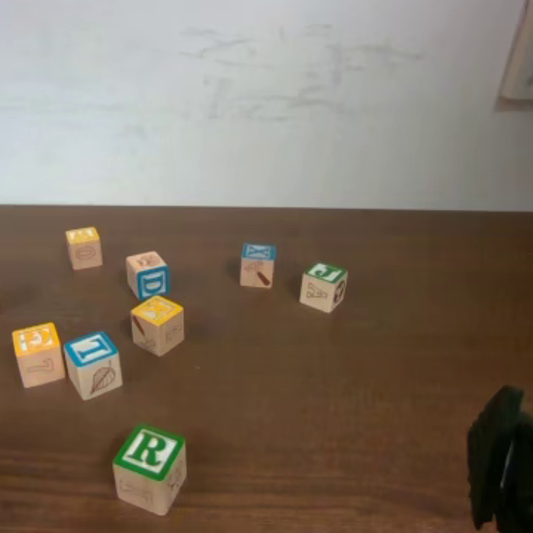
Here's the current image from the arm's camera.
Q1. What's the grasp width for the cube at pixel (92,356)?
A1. roughly 36 millimetres

